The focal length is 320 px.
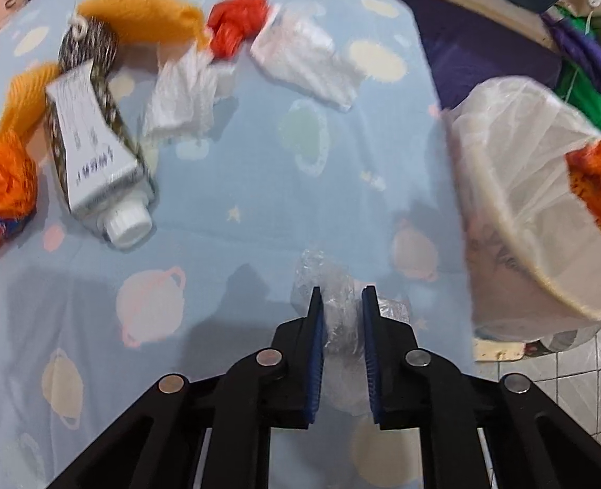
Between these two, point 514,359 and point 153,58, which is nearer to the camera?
point 153,58

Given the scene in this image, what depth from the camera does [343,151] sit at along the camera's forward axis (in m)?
0.225

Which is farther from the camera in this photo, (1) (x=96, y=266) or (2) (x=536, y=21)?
(2) (x=536, y=21)

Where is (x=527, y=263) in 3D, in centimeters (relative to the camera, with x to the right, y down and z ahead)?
(14.6, 1.6, 17.3)

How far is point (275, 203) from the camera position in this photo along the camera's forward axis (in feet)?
0.661

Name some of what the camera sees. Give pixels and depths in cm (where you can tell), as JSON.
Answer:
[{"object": "clear crumpled plastic wrap", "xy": [338, 291]}, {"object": "red wrapper", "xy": [235, 20], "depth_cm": 23.5}, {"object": "toothpaste tube", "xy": [91, 149], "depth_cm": 14.5}, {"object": "bin", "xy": [527, 180], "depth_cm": 34.2}, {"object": "blue table", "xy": [259, 164], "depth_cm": 21.1}]

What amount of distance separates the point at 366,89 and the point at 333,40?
75mm

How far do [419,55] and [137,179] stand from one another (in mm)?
316

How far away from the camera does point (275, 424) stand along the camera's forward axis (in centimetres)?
7.1

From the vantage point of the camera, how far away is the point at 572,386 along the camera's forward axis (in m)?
0.850

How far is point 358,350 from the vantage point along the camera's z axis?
11.9 cm

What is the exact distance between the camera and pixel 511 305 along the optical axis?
0.702ft

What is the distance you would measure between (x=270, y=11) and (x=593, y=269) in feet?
1.454

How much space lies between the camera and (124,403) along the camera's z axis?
0.144 meters

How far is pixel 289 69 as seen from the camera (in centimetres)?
23.2

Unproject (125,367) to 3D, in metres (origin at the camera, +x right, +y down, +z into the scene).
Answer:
(-0.099, 0.070, 0.152)

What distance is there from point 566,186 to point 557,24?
332mm

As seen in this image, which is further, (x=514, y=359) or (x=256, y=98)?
(x=514, y=359)
